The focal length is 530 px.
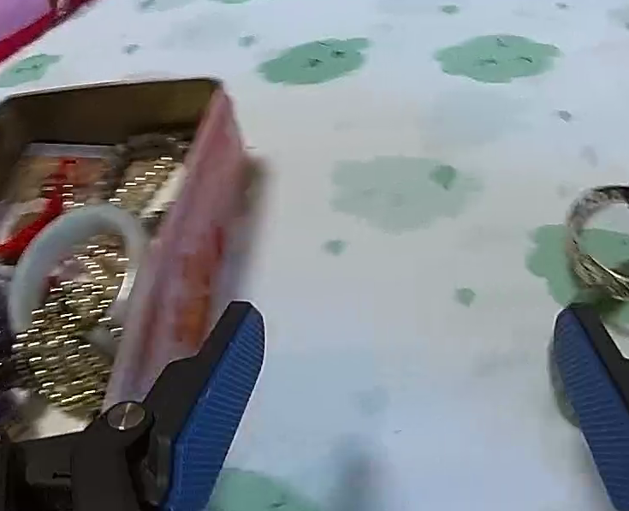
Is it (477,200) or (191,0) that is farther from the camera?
(191,0)

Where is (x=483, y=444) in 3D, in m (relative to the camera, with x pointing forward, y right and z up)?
(0.157, 0.051, -0.063)

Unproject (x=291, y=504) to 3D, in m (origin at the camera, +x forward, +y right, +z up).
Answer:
(0.155, -0.010, -0.080)

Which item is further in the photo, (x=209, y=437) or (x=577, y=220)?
(x=577, y=220)

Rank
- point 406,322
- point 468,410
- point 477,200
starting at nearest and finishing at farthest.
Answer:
point 468,410 < point 406,322 < point 477,200

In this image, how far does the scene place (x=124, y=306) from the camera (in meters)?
0.181

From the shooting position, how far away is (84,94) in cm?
24.5

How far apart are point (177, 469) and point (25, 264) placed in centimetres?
16.9

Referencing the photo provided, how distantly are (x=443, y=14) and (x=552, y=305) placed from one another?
21.3cm

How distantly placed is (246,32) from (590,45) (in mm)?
223

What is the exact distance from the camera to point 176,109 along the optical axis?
0.245 metres

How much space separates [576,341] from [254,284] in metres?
0.137

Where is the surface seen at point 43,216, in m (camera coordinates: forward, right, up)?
(0.237, -0.135, 0.014)

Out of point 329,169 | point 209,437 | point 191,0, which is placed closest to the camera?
point 209,437

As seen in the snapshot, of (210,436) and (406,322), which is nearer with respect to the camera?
(210,436)

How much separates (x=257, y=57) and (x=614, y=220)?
0.740 ft

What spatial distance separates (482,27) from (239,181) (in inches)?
7.11

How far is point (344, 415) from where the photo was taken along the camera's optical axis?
0.172 m

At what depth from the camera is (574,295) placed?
18.1 centimetres

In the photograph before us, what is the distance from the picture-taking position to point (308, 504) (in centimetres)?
15.5

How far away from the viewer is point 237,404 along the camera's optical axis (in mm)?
103

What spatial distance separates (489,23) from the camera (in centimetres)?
29.2

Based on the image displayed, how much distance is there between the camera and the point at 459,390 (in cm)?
17.0
